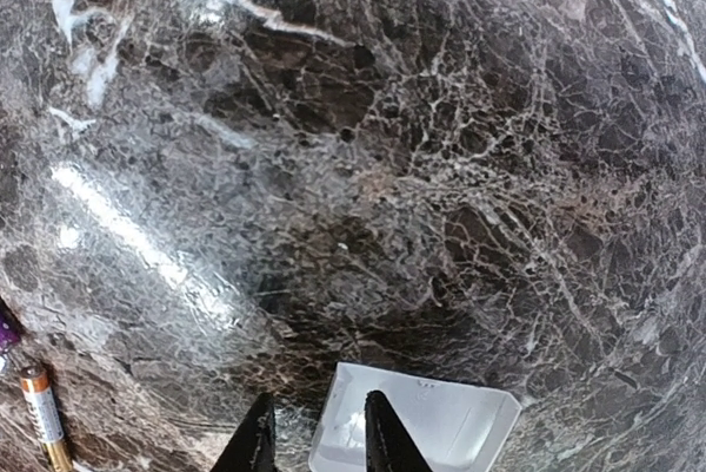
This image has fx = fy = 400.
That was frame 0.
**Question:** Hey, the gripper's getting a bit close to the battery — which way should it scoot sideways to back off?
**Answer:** Right.

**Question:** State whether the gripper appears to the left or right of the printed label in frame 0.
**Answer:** Right.

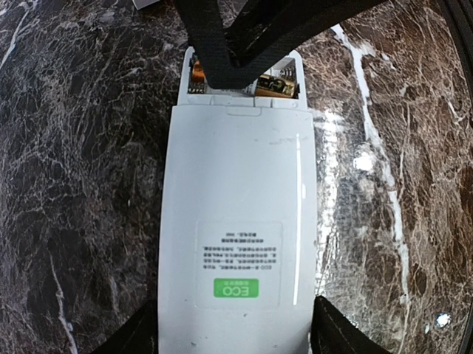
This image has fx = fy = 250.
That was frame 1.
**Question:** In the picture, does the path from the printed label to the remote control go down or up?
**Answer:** Up.

